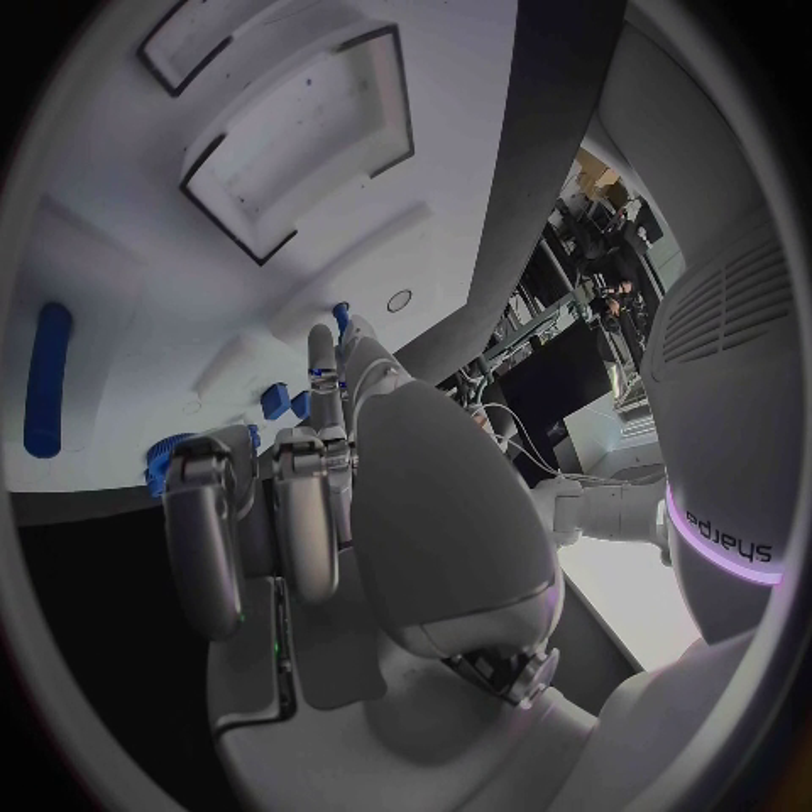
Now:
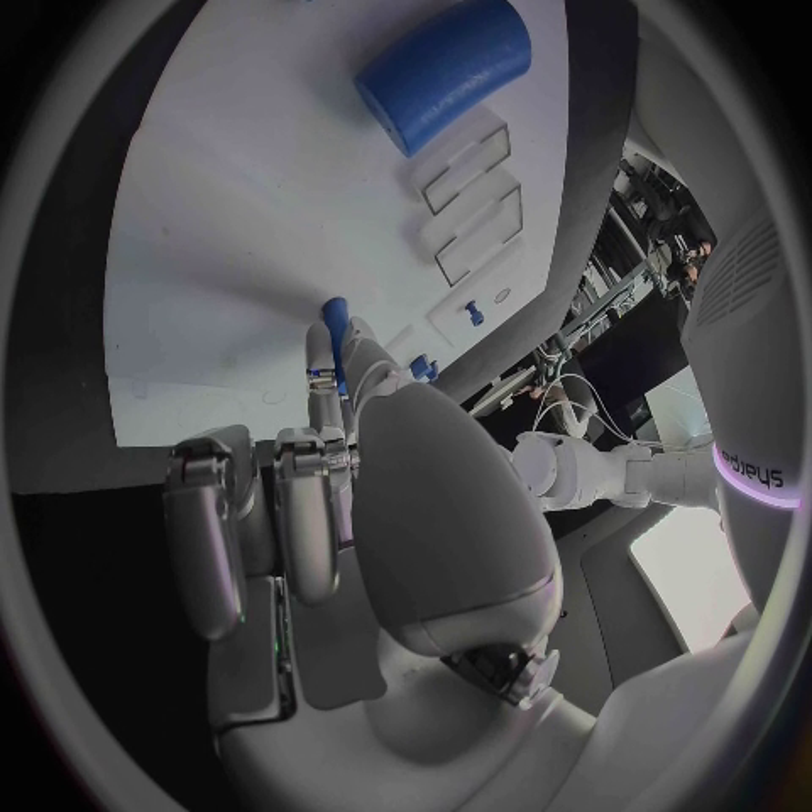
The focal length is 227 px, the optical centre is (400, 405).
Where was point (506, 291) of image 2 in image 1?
[407, 295]
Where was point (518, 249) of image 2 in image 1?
[425, 228]
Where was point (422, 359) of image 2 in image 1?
[279, 390]
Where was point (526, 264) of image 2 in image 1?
[441, 260]
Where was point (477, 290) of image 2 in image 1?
[356, 288]
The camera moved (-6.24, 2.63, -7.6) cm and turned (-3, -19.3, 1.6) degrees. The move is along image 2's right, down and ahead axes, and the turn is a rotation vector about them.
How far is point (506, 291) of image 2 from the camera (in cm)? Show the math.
Same point in image 1: (407, 295)
Lens distortion: too large to triangulate
Depth: about 23.7 cm
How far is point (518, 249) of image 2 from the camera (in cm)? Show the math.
Same point in image 1: (425, 228)
Lens distortion: too large to triangulate
Depth: about 18.5 cm
